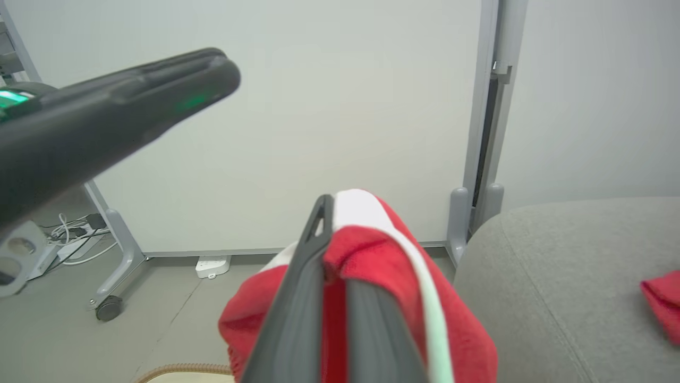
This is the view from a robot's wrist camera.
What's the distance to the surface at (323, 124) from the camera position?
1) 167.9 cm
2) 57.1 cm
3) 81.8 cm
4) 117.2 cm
2

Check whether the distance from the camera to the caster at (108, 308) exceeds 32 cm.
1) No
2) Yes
2

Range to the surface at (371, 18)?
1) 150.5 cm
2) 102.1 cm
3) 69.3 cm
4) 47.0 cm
4

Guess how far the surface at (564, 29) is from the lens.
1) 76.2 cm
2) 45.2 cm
2

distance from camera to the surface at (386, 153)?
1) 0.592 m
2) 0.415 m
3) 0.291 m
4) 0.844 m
1

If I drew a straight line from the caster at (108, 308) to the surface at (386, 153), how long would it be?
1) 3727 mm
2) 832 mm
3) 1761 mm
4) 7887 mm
2

